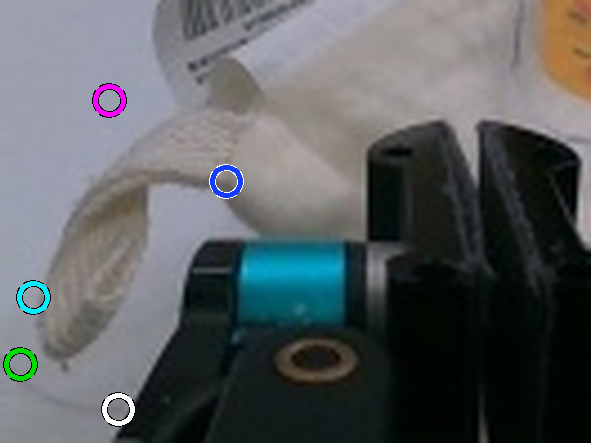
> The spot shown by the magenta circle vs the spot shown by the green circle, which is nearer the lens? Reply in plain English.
Looking at the spot shown by the magenta circle and the spot shown by the green circle, what sits nearer the lens is the spot shown by the green circle.
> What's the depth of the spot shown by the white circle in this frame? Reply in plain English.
The estimated depth of the spot shown by the white circle from the camera is 19.5 centimeters.
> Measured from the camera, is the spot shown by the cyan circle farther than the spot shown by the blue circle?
yep
